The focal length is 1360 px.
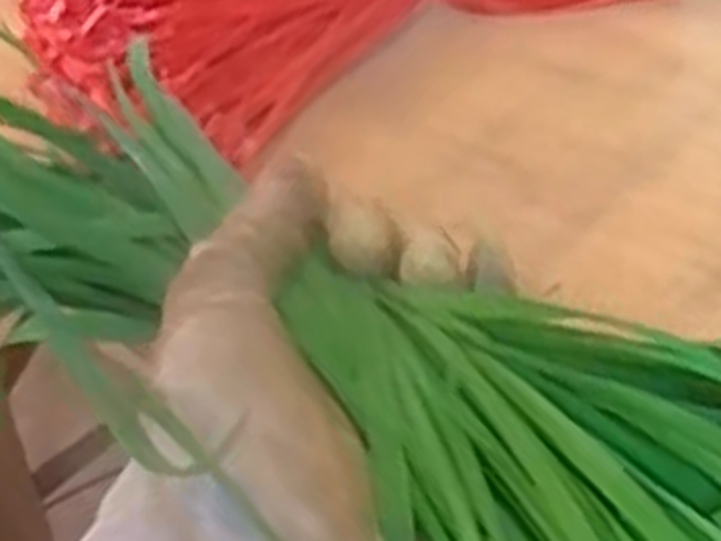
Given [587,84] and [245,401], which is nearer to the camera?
[245,401]

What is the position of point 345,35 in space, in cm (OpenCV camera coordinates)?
(-0.7, -11.0, 63.6)

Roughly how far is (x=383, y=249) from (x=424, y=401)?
1.76 inches

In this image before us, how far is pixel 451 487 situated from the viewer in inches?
11.76

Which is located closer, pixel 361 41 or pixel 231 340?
pixel 231 340

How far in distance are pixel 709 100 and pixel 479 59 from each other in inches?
4.31

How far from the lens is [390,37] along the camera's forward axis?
0.663 metres

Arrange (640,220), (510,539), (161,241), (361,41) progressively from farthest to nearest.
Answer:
(361,41) → (640,220) → (161,241) → (510,539)

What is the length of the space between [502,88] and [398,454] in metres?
0.367

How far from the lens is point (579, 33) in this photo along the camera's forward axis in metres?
0.677

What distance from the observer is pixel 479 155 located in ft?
1.983

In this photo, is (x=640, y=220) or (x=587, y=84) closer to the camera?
(x=640, y=220)

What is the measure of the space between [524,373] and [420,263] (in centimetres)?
3.6

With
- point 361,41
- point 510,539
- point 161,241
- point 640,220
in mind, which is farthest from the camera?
point 361,41

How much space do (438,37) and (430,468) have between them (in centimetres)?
40.3

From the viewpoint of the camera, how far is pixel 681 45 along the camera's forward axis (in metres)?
0.669

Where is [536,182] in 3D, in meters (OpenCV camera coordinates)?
(0.077, -0.039, 0.596)

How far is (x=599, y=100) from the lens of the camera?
64.0 cm

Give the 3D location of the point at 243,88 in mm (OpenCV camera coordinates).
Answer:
(-52, -81, 601)

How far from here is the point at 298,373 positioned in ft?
1.012

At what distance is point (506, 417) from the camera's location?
0.997 feet

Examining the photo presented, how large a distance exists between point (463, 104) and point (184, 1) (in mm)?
136

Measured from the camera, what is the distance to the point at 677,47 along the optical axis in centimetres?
66.9
